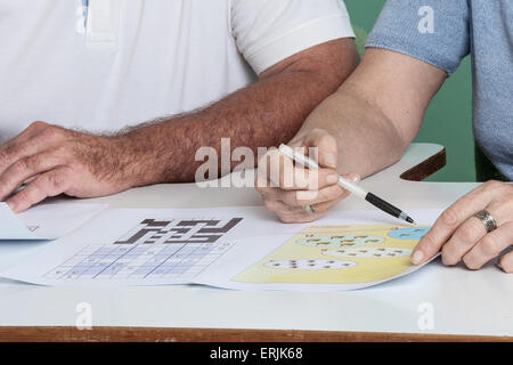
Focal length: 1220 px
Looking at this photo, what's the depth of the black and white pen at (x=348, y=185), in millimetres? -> 1125
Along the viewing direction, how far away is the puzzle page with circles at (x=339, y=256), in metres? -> 1.010
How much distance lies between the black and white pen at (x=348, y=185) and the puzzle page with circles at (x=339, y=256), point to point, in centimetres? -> 13.0
